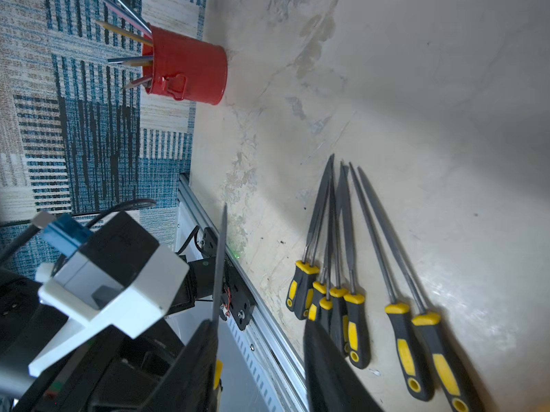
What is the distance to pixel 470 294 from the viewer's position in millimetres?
161

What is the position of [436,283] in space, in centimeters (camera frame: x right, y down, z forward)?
(11.5, 5.2, 17.6)

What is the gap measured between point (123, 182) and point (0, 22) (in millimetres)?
318

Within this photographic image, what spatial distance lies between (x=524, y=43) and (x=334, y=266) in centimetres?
19.6

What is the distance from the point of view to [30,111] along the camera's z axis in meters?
0.404

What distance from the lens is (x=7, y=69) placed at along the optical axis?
1.192 feet

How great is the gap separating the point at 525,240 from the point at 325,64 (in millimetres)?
200

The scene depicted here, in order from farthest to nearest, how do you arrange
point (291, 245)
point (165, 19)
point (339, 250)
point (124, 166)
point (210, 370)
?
point (124, 166)
point (165, 19)
point (291, 245)
point (339, 250)
point (210, 370)

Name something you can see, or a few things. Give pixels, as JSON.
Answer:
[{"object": "held blade", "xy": [220, 264]}]

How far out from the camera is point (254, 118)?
33.6cm

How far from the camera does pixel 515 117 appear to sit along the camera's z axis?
0.139m

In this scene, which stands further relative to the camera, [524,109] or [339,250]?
[339,250]

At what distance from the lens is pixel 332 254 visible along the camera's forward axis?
247 mm

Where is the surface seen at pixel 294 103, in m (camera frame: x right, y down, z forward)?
(0.021, -0.112, 0.273)

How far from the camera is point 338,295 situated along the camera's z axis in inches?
8.92

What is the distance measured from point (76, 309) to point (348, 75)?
24.8 centimetres

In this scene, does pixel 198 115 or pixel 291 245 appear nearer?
pixel 291 245

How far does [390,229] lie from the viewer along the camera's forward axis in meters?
0.198
